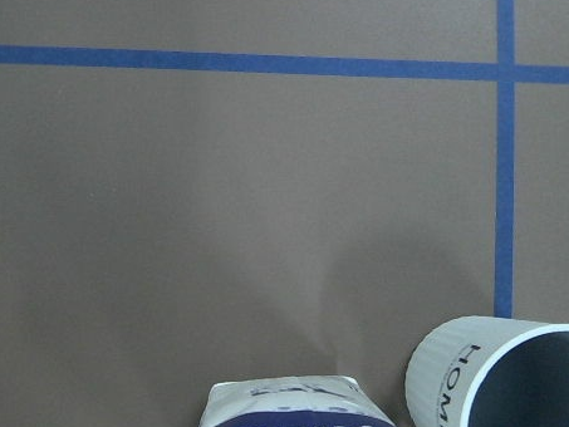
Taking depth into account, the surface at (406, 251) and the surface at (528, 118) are 10.1 centimetres apart.
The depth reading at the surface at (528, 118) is 33.0 centimetres.
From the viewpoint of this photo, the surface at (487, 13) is 33.4 centimetres away.
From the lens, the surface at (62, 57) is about 32.0 centimetres away.
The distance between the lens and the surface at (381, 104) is 32.6 centimetres.
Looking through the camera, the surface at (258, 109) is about 32.3 centimetres away.
